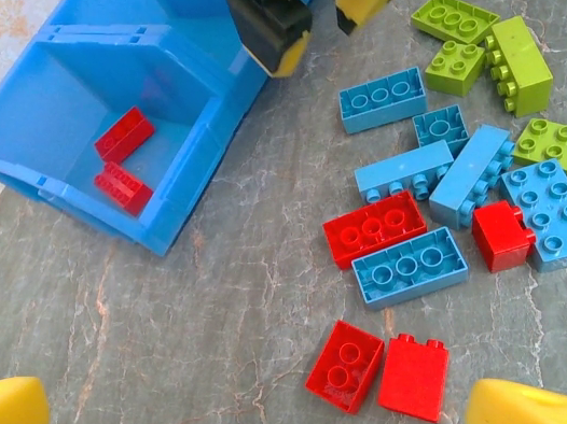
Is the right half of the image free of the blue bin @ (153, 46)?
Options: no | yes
yes
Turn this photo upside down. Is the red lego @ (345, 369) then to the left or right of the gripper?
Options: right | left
left
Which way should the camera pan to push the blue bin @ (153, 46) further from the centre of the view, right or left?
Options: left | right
right
